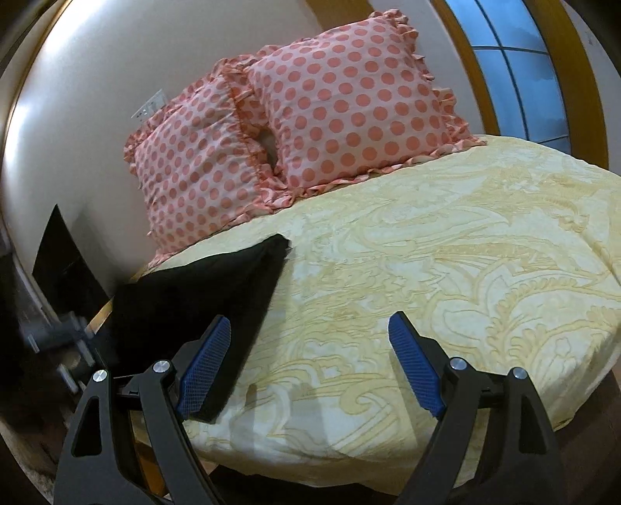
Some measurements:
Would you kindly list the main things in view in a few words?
Two pillows, a bed with a yellow patterned cover, black cloth, a window, gripper fingers
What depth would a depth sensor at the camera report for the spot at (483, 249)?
14.8 cm
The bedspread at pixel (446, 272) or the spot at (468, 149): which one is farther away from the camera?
the spot at (468, 149)
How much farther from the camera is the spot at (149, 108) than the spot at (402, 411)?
45.4 cm
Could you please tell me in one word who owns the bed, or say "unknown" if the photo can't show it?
Unknown
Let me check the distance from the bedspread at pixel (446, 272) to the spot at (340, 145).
35.1 cm
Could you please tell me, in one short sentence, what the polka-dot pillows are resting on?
The polka-dot pillows are resting on the bed.
